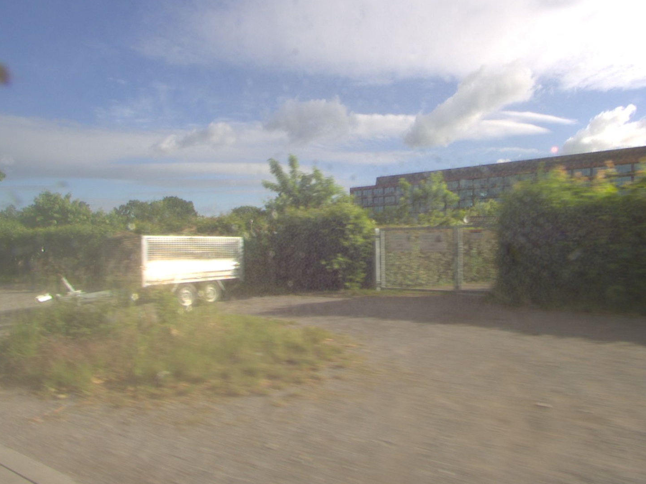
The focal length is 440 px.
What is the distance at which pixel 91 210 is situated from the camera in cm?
2276

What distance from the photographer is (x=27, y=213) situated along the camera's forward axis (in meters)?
20.9

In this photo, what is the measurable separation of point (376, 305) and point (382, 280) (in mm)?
2970

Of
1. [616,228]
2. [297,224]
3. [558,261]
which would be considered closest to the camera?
[616,228]

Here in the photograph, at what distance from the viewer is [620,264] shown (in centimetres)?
691

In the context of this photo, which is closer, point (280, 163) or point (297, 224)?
point (297, 224)

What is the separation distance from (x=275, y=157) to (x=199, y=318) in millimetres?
8149

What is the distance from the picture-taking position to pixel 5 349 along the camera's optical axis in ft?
19.6

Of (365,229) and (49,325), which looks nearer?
(49,325)

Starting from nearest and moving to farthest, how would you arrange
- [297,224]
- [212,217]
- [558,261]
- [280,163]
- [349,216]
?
[558,261] → [349,216] → [297,224] → [212,217] → [280,163]

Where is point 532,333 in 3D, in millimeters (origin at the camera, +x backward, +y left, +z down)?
(-5805, -2797, 1176)

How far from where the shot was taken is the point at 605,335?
5.70 m

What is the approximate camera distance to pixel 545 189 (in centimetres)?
762

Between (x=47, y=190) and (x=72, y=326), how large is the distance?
19343 mm

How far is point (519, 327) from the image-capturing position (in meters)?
6.23

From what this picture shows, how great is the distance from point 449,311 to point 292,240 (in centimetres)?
502

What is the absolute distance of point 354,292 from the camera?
1032 cm

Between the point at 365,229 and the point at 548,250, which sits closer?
the point at 548,250

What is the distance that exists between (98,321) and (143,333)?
1.91 feet

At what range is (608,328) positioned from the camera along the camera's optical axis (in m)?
6.00

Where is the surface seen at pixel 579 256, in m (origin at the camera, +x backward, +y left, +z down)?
(-7.34, -4.33, 0.24)

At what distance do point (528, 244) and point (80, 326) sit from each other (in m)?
7.24

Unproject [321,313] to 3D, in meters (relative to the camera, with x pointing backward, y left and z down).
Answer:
(-7.74, 0.02, 1.21)
